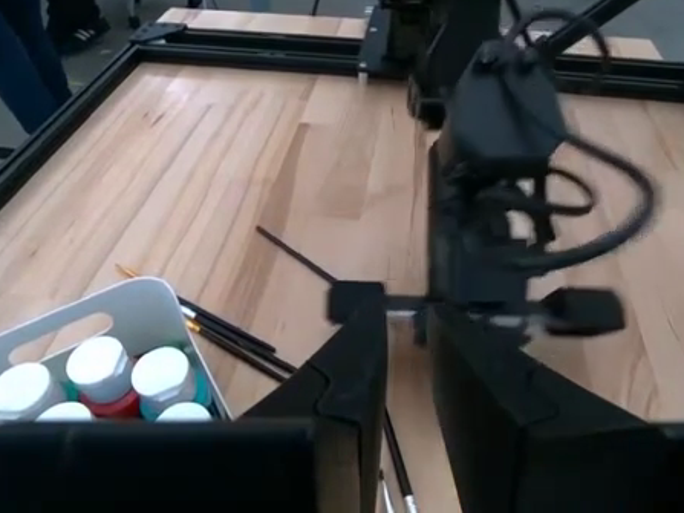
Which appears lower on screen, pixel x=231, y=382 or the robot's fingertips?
pixel x=231, y=382
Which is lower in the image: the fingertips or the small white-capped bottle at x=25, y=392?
the small white-capped bottle at x=25, y=392
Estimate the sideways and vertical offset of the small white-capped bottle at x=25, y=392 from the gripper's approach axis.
left by 16.8 cm and down by 8.9 cm
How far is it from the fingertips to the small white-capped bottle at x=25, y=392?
21.2 cm
